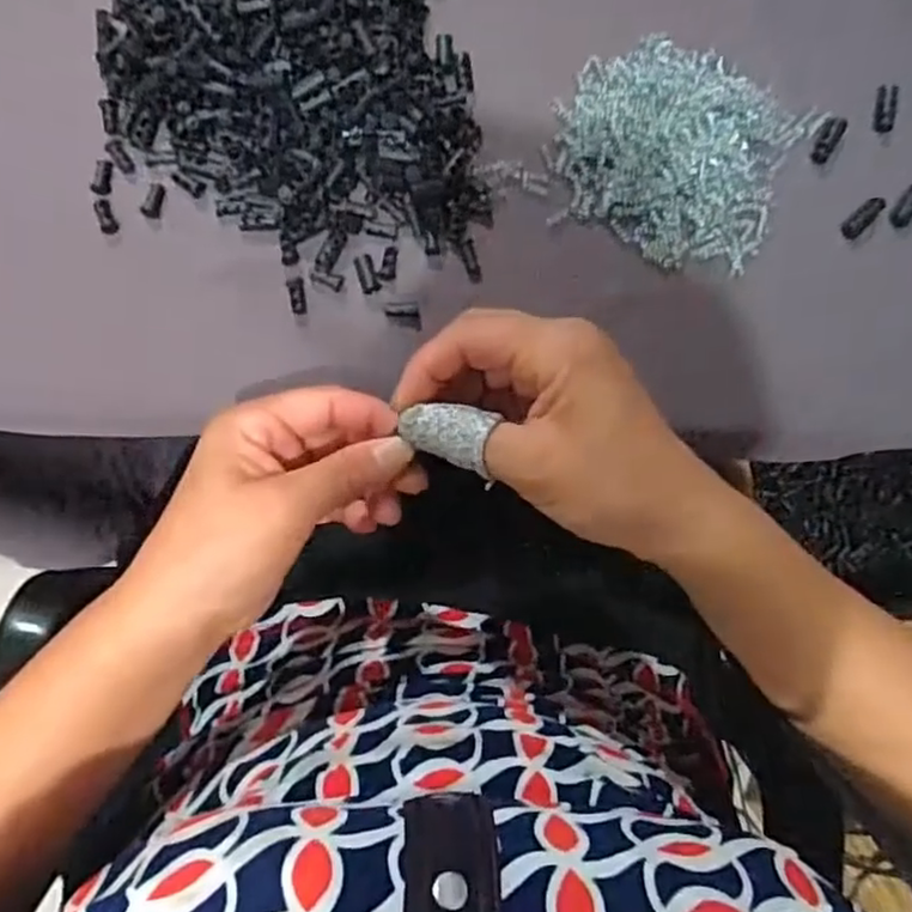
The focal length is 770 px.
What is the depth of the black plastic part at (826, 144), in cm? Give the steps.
Opposite edges: (841, 117), (813, 163)
Real size ≈ 2.8 cm
Size in pixels = √((841 - 813)² + (163 - 117)²) = 54 px
Depth = focal length · real size / size in pixels = 770 · 2.8 / 54 = 39.9 cm
